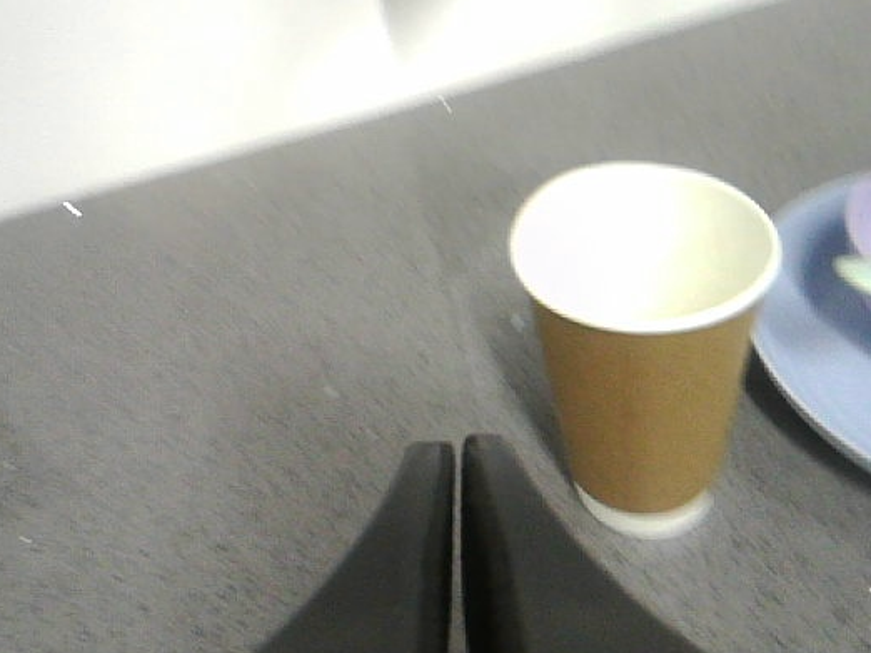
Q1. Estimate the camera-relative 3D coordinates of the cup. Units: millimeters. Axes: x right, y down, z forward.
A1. (79, -10, 330)

